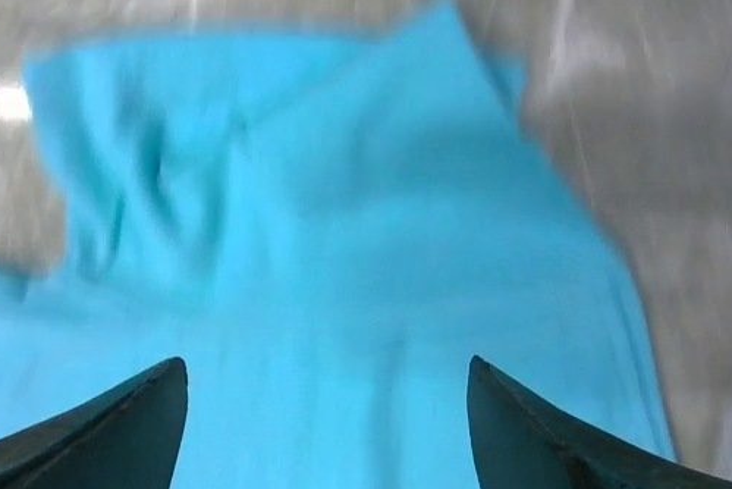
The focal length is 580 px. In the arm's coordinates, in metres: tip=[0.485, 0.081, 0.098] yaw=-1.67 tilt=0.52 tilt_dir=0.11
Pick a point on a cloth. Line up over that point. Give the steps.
Cloth: pixel (324, 219)
Spot straight below the gripper: (356, 280)
Offset right in the picture ≈ -0.011 m
Offset up in the picture ≈ 0.023 m
Picture right, in the arm's axes = (cos(yaw), sin(yaw)) = (cos(-1.67), sin(-1.67)) = (-0.099, -0.995)
Picture up, in the arm's axes = (-sin(yaw), cos(yaw)) = (0.995, -0.099)
Move = offset right * picture right + offset up * picture up = -0.011 * (-0.099, -0.995) + 0.023 * (0.995, -0.099) = (0.024, 0.009) m
New position = tip + move = (0.485, 0.081) + (0.024, 0.009) = (0.509, 0.090) m
Length of the move = sqrt(0.024^2 + 0.009^2) = 0.026 m
Lined up before the move (within 0.02 m)? 0.026 >= 0.02, so no
